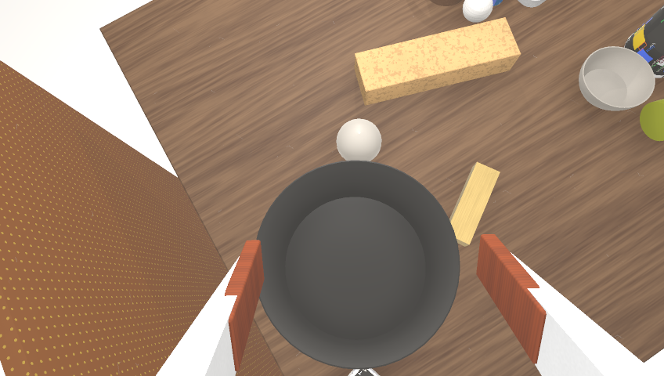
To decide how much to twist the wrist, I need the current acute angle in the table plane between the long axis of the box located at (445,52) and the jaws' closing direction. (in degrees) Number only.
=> 12
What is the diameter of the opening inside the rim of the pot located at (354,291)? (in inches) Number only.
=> 7.8
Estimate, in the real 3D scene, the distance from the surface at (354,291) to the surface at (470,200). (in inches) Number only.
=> 7.1
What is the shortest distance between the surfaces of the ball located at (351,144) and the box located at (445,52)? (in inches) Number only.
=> 1.4
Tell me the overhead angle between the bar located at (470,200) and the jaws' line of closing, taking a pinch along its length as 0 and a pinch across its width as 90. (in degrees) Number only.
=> 62
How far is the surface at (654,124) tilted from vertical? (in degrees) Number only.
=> 0
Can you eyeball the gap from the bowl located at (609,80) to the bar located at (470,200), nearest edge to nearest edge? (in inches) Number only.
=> 5.8
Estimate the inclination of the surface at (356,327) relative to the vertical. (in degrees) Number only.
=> 90
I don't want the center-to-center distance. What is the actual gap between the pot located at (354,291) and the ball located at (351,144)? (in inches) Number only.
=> 1.2
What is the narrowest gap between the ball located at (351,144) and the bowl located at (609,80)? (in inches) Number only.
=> 10.3
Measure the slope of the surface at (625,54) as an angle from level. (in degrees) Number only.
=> 78
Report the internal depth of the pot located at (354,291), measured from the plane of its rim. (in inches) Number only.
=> 4.1
